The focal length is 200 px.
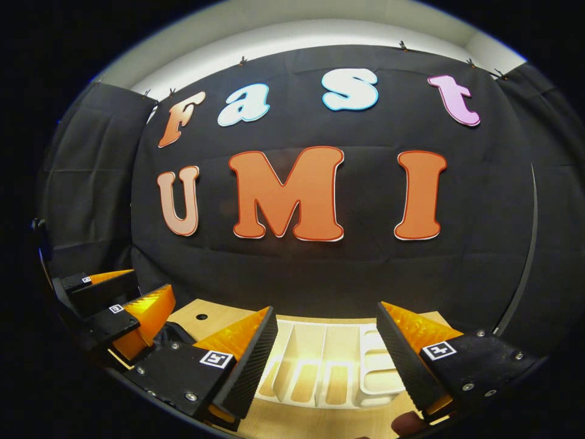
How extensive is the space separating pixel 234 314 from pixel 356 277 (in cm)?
54.7

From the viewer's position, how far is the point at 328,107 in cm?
52.9

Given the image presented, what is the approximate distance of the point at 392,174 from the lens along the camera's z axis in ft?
1.667

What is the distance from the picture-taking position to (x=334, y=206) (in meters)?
0.567

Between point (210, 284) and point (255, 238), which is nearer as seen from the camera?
point (255, 238)

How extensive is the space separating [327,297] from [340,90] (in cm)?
82.1

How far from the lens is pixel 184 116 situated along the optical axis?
27.20 inches

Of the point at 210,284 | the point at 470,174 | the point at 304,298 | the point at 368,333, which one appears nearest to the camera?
the point at 368,333

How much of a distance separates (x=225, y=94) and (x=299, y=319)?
42.36 inches

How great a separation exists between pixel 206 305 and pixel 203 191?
599mm

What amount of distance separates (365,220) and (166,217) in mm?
852

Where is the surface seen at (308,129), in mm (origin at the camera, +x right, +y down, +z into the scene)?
(40, -318, 556)

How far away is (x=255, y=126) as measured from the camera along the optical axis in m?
0.603

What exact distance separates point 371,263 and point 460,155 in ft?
1.686

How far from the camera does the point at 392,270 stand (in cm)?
56.2

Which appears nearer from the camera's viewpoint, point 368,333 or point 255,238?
point 368,333

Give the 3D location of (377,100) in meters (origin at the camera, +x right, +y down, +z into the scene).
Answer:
(0.255, -0.438, 0.482)

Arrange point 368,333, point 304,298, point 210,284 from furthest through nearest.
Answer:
1. point 210,284
2. point 304,298
3. point 368,333

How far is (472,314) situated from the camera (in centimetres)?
48.2

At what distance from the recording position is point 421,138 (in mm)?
461

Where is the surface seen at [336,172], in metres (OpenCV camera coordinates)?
(0.124, -0.155, 0.551)

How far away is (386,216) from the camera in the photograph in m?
0.537

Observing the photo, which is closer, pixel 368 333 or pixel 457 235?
pixel 368 333
